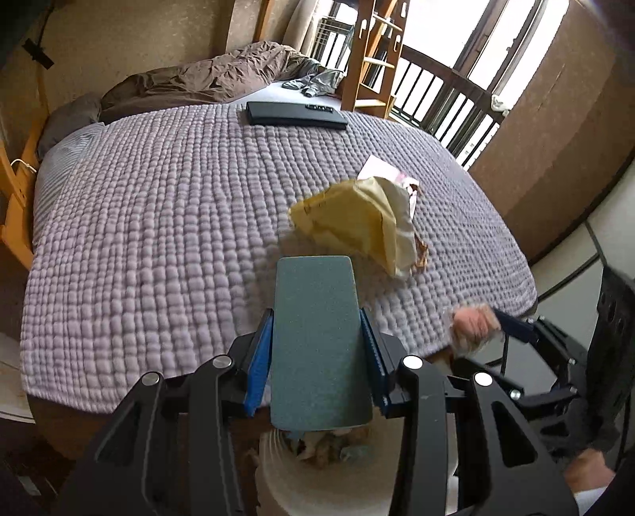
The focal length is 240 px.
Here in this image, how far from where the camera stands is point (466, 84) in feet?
3.962

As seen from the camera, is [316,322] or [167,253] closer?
[316,322]

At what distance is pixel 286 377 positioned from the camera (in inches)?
3.46

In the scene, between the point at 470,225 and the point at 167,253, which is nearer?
the point at 167,253

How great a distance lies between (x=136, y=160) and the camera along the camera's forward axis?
0.214 m

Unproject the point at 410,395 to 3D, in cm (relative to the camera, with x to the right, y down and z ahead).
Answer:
(3.0, 4.3, 6.4)

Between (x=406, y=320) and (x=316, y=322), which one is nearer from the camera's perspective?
(x=316, y=322)

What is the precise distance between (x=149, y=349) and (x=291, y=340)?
0.356 ft

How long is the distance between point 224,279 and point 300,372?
10.7 centimetres

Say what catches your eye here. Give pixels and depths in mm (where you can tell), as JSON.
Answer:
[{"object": "wooden ladder", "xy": [373, 51], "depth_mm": 1170}, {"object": "white trash bin", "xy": [278, 472]}, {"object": "brown duvet", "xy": [206, 79], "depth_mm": 1170}, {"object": "teal sponge block", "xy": [319, 341], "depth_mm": 97}]

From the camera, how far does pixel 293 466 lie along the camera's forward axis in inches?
4.52

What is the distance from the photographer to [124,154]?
21.6 centimetres

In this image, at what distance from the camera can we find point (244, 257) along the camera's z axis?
0.188m

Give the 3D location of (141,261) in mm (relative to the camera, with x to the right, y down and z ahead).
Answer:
(-138, 3, 159)

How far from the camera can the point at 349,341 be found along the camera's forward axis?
0.319 feet

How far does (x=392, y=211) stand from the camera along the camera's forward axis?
20.0cm

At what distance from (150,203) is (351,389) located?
22.8 cm

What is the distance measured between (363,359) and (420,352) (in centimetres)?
11.5
